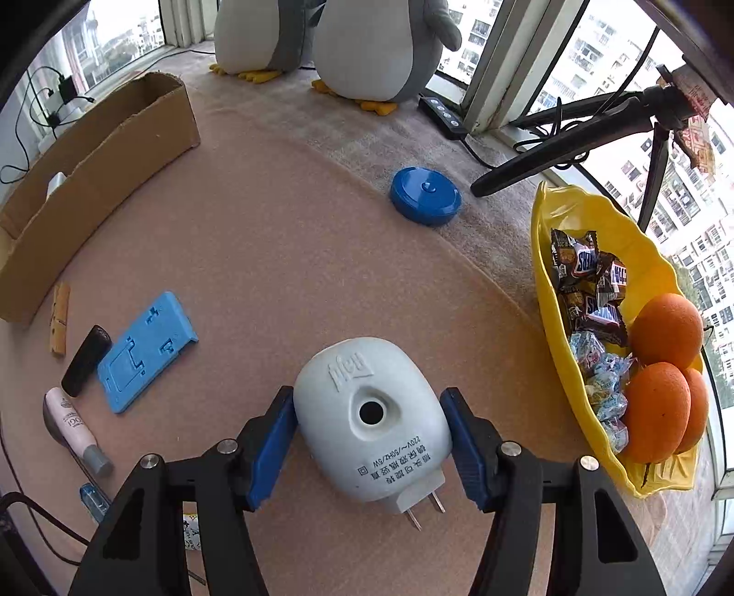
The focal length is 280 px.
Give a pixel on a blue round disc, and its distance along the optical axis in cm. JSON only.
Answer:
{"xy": [425, 195], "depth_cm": 17.2}

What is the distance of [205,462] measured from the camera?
0.06 m

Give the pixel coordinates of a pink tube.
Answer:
(74, 427)

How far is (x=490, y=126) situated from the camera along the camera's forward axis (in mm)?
225

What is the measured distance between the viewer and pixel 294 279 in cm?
15.4

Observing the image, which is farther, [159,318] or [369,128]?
[369,128]

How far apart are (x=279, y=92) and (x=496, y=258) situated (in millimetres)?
280

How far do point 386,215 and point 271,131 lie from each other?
0.449ft

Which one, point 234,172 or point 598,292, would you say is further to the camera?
point 234,172

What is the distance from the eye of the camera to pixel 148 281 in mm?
141

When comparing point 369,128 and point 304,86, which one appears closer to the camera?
point 369,128

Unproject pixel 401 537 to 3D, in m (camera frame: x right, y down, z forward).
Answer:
(0.017, 0.114, 0.115)

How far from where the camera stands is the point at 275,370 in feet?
0.45

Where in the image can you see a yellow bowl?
(546, 257)

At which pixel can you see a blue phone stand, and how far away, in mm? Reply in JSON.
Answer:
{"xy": [147, 351], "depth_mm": 123}

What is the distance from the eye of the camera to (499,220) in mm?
192

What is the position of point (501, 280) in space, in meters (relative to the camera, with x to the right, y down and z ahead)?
(0.088, -0.026, 0.173)

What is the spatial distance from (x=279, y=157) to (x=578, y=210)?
0.23m

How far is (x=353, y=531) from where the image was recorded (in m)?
0.11

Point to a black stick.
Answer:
[86, 360]

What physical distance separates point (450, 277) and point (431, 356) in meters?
0.05

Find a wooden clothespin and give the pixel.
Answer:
[60,326]

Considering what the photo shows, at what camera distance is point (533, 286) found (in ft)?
0.58
